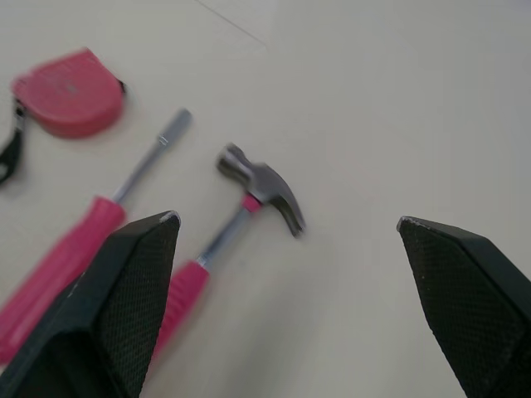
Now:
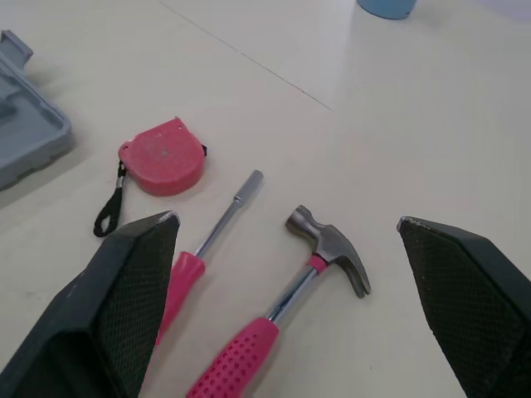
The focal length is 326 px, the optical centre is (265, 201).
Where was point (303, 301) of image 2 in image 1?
[236, 243]
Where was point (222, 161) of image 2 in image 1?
[145, 99]
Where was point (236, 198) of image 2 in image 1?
[161, 139]
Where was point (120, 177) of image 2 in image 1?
[19, 117]
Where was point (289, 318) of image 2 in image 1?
[221, 261]
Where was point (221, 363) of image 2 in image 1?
hidden
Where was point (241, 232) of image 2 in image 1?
[167, 175]
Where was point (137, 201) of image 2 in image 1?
[42, 145]
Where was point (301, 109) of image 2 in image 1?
[234, 43]
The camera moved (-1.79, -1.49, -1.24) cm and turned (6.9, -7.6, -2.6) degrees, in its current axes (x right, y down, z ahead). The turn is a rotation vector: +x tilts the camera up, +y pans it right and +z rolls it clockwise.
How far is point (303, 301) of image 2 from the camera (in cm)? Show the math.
Match in image 1: (236, 243)
Lens distortion: small
With the camera's turn undone = (236, 243) rotated by (-6.9, 7.6, 2.6) degrees = (276, 283)
Disparity in x = 276 - 303 = -27 px
Pixels from centre = 276 - 265 = 11 px
Depth = (focal length · move right - pixels from centre · move ahead) / disparity = (326 · (-1.79) - 11 · (-1.24)) / (-27) = (-583.54 - (-13.64)) / (-27) = -569.9 / (-27) = 21.1 cm
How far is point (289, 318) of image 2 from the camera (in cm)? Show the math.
Match in image 1: (221, 261)
Lens distortion: small
With the camera's turn undone = (221, 261) rotated by (-6.9, 7.6, 2.6) degrees = (260, 301)
Disparity in x = 260 - 289 = -29 px
Pixels from centre = 260 - 265 = -5 px
Depth = (focal length · move right - pixels from centre · move ahead) / disparity = (326 · (-1.79) - (-5) · (-1.24)) / (-29) = (-583.54 - 6.2) / (-29) = -589.74 / (-29) = 20.3 cm
